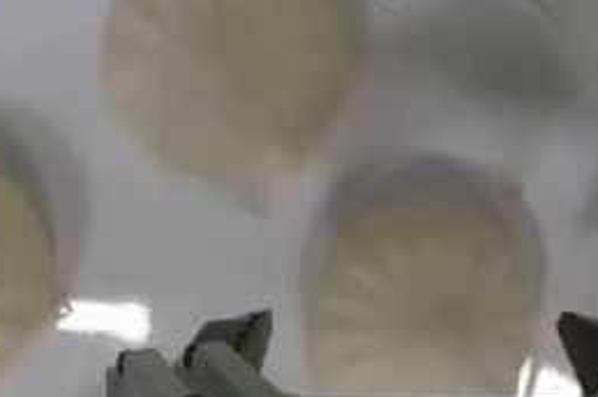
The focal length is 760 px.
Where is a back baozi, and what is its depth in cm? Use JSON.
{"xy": [419, 282], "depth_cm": 26.5}
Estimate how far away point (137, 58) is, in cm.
24.7
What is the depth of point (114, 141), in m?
0.249
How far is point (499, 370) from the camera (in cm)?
26.8
